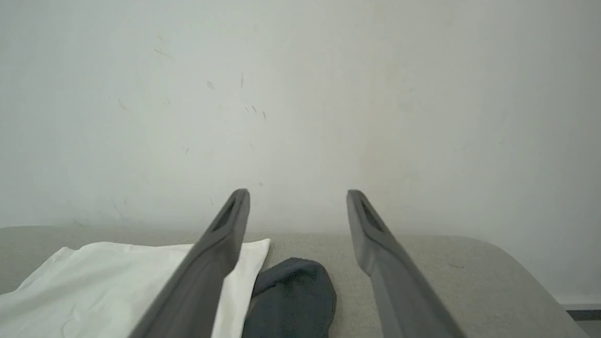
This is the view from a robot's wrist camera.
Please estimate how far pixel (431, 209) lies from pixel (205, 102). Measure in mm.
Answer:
508 millimetres
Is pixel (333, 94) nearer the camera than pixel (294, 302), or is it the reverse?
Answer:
Pixel (294, 302)
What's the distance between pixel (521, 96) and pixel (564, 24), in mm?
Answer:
120 millimetres
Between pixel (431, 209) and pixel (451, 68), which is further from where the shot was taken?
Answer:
Pixel (431, 209)
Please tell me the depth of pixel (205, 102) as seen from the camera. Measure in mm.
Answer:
494 millimetres
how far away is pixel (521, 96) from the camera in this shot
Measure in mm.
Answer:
430 millimetres
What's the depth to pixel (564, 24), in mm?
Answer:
375 millimetres
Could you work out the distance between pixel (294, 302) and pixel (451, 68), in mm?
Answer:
434 millimetres
